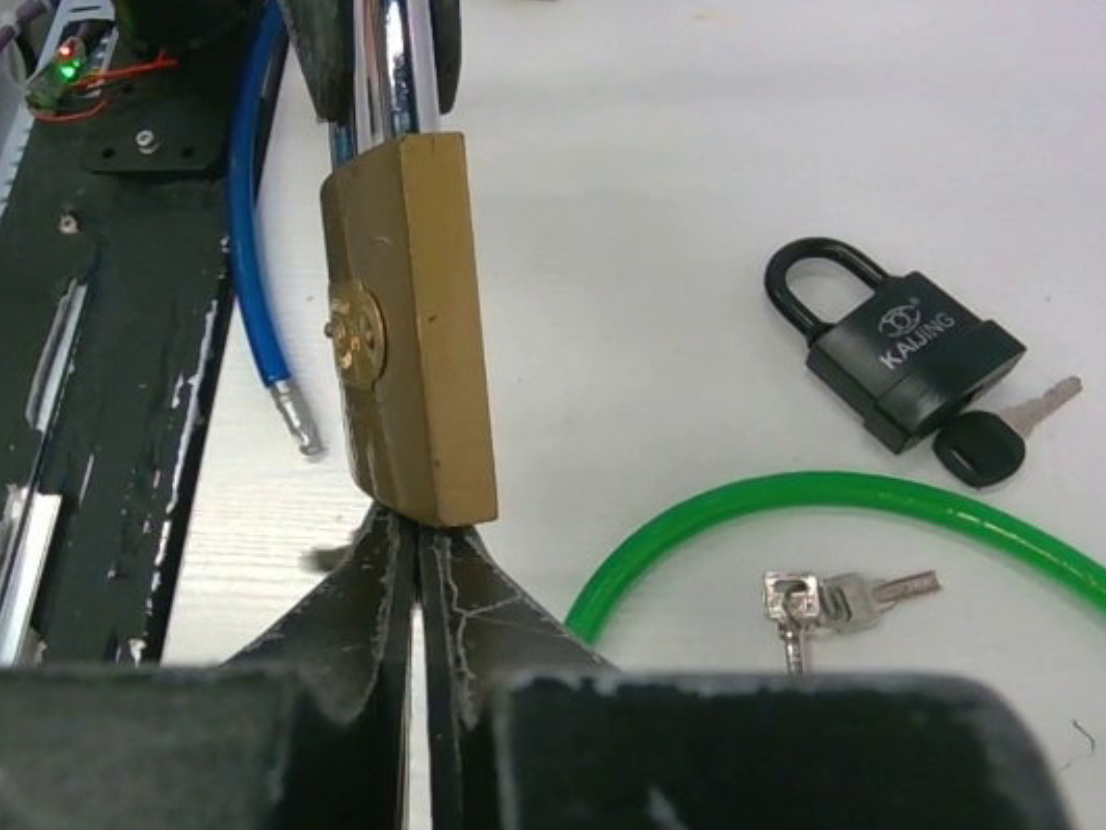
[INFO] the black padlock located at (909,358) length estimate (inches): 3.5
